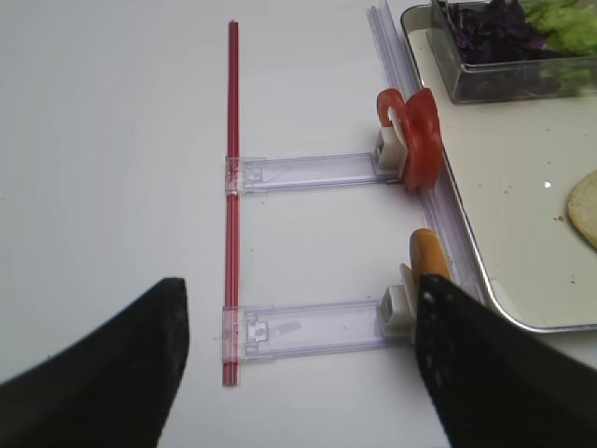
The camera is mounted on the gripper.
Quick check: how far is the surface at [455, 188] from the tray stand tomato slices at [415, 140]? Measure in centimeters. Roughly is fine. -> 6 cm
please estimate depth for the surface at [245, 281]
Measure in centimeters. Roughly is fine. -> 35 cm
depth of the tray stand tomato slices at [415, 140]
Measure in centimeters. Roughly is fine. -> 35 cm
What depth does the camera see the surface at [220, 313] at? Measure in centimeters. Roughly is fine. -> 34 cm
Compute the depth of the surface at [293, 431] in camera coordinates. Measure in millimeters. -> 297 mm
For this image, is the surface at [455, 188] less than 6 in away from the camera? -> no
